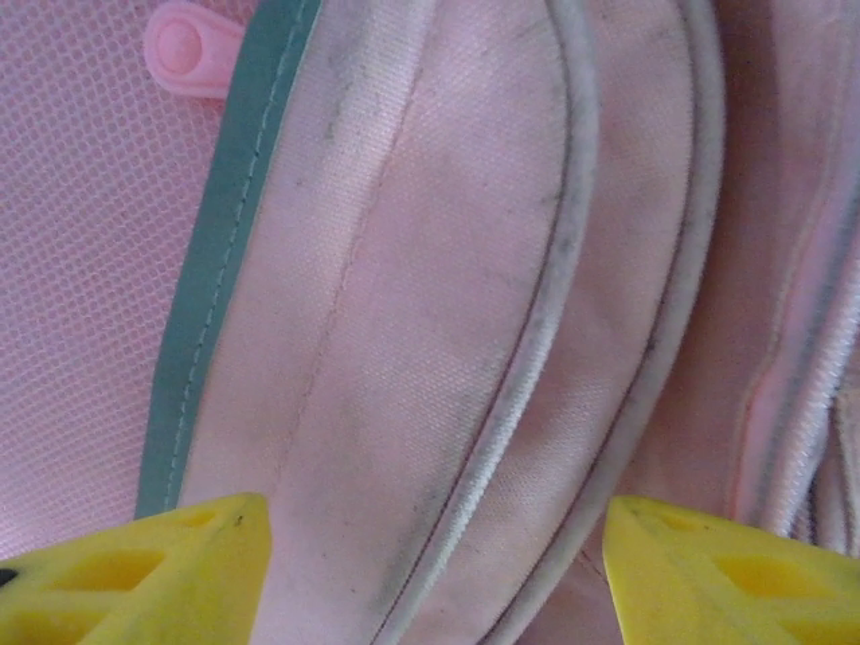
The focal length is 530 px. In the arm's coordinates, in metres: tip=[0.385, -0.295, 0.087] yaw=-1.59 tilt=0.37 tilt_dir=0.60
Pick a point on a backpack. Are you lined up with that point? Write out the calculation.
Backpack: pixel (488, 268)
Spot straight below the gripper: (436, 487)
Offset right in the picture ≈ 0.009 m
Offset up in the picture ≈ 0.041 m
Picture right, in the arm's axes = (cos(yaw), sin(yaw)) = (cos(-1.59), sin(-1.59)) = (-0.019, -1.000)
Picture up, in the arm's axes = (-sin(yaw), cos(yaw)) = (1.000, -0.019)
Move = offset right · picture right + offset up · picture up = 0.009 · (-0.019, -1.000) + 0.041 · (1.000, -0.019) = (0.041, -0.010) m
New position = tip + move = (0.385, -0.295) + (0.041, -0.010) = (0.426, -0.305) m
Length of the move = √(0.041² + (-0.010)²) = 0.042 m
Lined up (within 0.02 m)? 0.042 ≥ 0.02, so no
